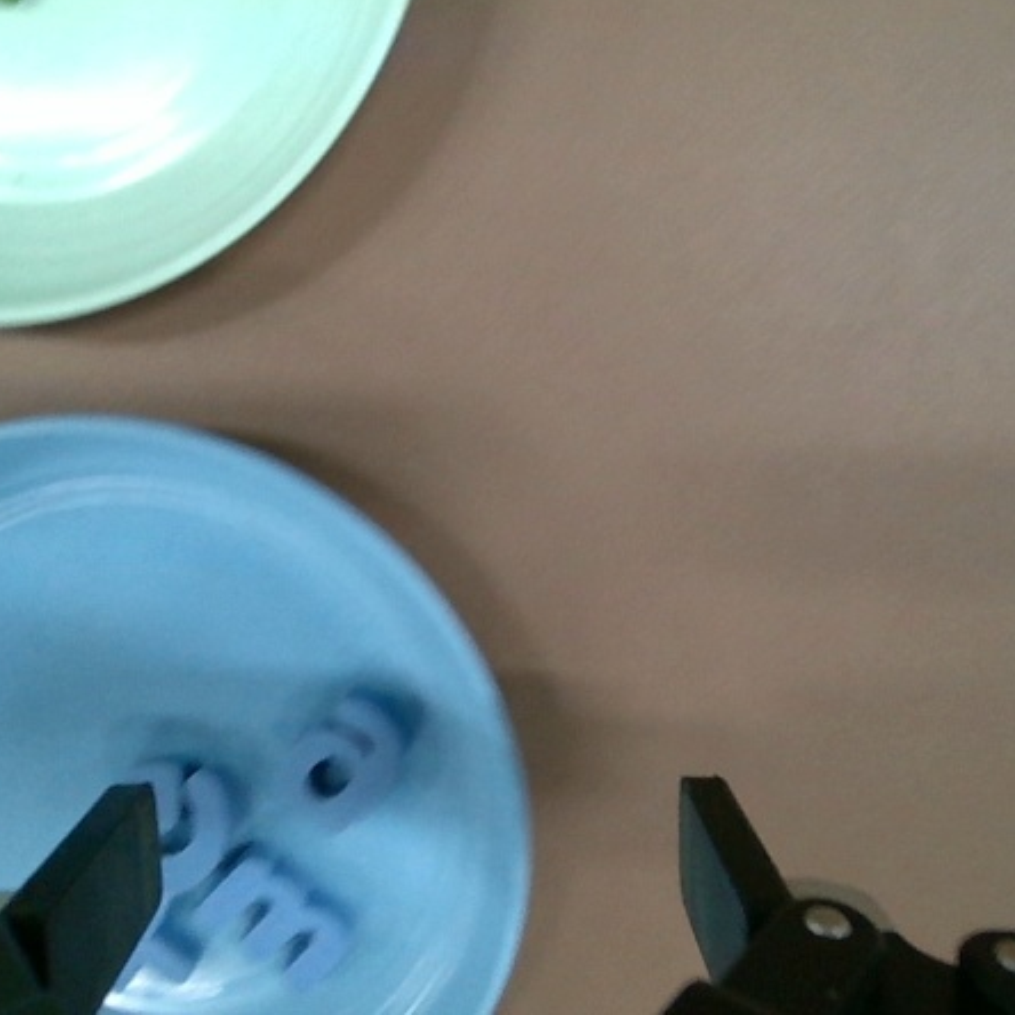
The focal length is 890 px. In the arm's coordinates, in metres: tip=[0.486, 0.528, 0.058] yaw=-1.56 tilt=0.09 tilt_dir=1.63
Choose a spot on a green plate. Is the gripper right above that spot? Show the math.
Green plate: pixel (122, 124)
Where the gripper would land: (450, 699)
Gap right in the image ~ -0.077 m
Gap up in the image ~ 0.135 m
Image right, in the arm's axes = (cos(yaw), sin(yaw)) = (cos(-1.56), sin(-1.56)) = (0.011, -1.000)
Image up, in the arm's axes = (-sin(yaw), cos(yaw)) = (1.000, 0.011)
Move = gap right * image right + gap up * image up = -0.077 * (0.011, -1.000) + 0.135 * (1.000, 0.011) = (0.134, 0.078) m
Goal = tip + move = (0.486, 0.528) + (0.134, 0.078) = (0.620, 0.606) m
Distance to move = sqrt(0.134**2 + 0.078**2) = 0.155 m
Lined up (within 0.02 m)? 0.155 >= 0.02, so no
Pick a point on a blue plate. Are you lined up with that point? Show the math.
Blue plate: pixel (42, 609)
Where the gripper would land: (450, 699)
Gap right in the image ~ -0.103 m
Gap up in the image ~ 0.018 m
Image right, in the arm's axes = (cos(yaw), sin(yaw)) = (cos(-1.56), sin(-1.56)) = (0.011, -1.000)
Image up, in the arm's axes = (-sin(yaw), cos(yaw)) = (1.000, 0.011)
Move = gap right * image right + gap up * image up = -0.103 * (0.011, -1.000) + 0.018 * (1.000, 0.011) = (0.017, 0.103) m
Goal = tip + move = (0.486, 0.528) + (0.017, 0.103) = (0.503, 0.631) m
Distance to move = sqrt(0.017**2 + 0.103**2) = 0.104 m
Lined up (within 0.02 m)? 0.104 >= 0.02, so no
